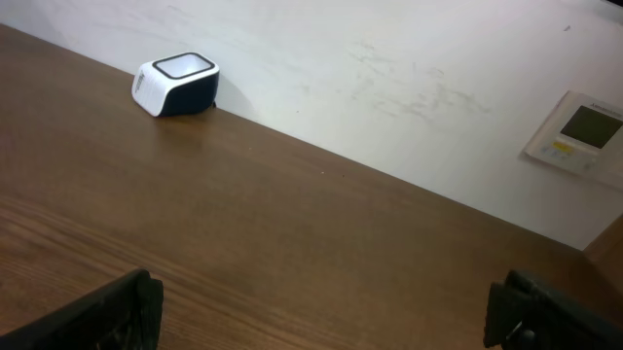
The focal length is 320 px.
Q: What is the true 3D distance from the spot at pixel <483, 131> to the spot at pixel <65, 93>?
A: approximately 27.7 in
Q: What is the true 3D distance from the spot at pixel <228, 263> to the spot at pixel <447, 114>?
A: approximately 18.6 in
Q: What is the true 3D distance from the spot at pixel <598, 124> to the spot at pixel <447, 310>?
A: approximately 18.2 in
